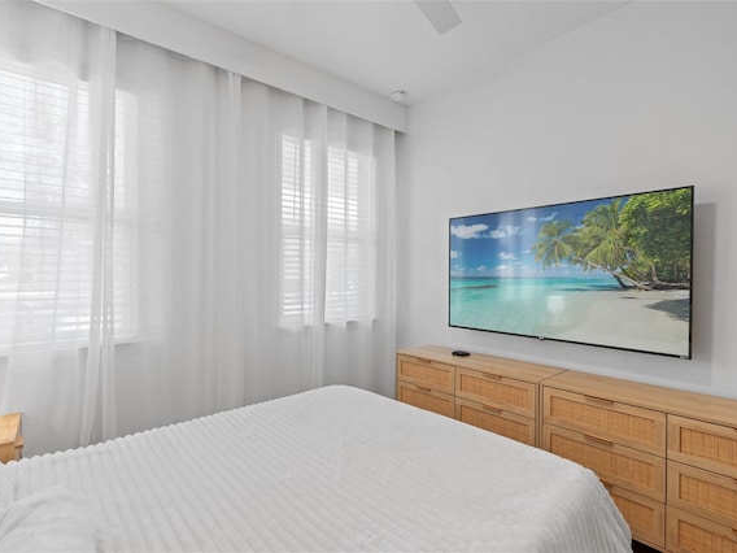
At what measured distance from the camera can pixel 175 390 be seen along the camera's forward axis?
8.03 feet

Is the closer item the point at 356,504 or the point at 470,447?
the point at 356,504

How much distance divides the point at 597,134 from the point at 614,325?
118cm

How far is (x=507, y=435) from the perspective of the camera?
91.8 inches

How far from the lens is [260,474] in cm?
129

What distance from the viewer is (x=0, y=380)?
77.3 inches

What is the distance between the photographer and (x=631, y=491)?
6.00 feet

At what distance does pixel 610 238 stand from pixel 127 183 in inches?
109

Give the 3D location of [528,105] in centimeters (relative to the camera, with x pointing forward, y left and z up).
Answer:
(271, -114, 121)

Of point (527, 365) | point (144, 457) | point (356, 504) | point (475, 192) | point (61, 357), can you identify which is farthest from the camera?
point (475, 192)

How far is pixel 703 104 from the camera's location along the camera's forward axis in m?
1.96

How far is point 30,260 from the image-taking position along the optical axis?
78.3 inches

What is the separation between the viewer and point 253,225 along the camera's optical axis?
2748mm

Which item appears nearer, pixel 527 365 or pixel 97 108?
pixel 97 108

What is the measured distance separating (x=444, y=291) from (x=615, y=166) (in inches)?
60.2

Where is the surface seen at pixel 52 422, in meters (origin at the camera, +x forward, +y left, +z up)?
(2.06, 1.64, -0.76)

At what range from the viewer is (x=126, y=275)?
7.45 feet

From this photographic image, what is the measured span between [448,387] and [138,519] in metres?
2.00

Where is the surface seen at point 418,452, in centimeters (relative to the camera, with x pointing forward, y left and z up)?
(143, -19, -65)

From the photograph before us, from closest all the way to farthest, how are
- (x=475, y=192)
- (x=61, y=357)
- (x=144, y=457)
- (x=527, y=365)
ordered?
(x=144, y=457), (x=61, y=357), (x=527, y=365), (x=475, y=192)

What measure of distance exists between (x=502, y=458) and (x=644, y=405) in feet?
3.09

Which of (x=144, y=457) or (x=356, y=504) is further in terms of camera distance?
(x=144, y=457)

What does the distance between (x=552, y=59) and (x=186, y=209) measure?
2.60 metres
